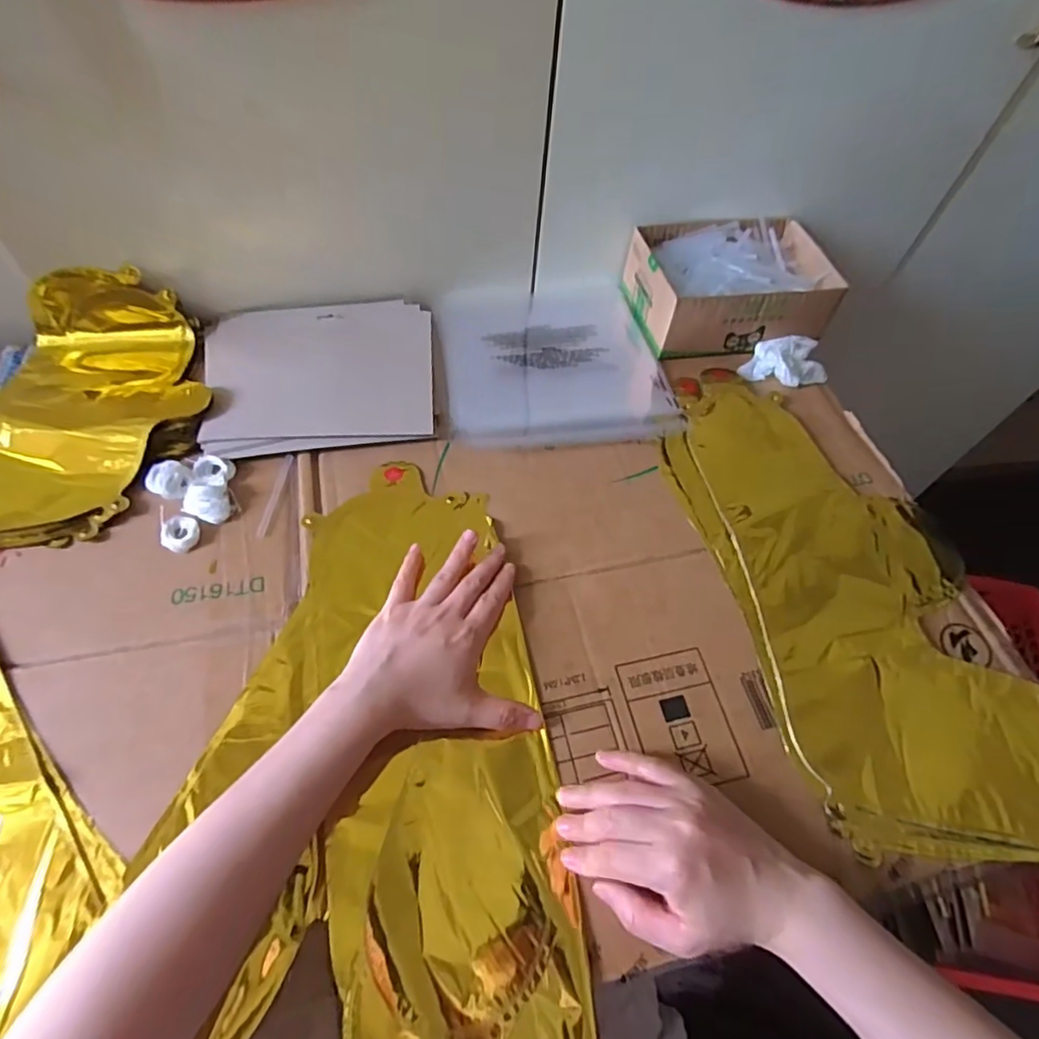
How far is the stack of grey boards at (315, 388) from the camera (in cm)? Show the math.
Edges: (203, 380), (433, 361)
True size ~ 21.0 cm
Apparent size = sqrt((433 - 203)**2 + (380 - 361)**2) = 231 px
Focal length ~ 590 px
Distance from the camera = focal length * true size / apparent size = 590 * 21.0 / 231 = 53.6 cm
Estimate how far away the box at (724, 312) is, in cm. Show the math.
Edges: (624, 295), (844, 278)
True size ~ 23.0 cm
Apparent size = sqrt((844 - 624)**2 + (295 - 278)**2) = 221 px
Distance from the camera = focal length * true size / apparent size = 590 * 23.0 / 221 = 61.4 cm
